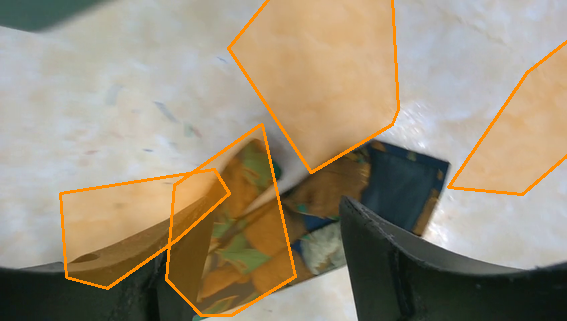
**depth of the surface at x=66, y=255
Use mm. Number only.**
292

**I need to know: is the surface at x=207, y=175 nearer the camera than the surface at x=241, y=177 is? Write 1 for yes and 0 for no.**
0

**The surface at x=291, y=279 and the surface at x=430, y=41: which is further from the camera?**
surface at x=291, y=279

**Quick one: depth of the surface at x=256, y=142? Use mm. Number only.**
207

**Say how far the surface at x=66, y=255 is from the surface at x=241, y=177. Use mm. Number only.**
228

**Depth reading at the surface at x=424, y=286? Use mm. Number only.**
63

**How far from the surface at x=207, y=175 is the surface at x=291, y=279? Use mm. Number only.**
111

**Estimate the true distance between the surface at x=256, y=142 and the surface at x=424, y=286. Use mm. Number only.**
159

